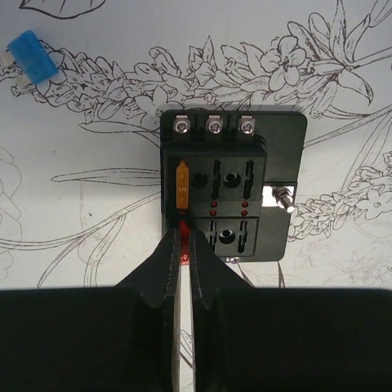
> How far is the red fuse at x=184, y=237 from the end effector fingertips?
21 millimeters
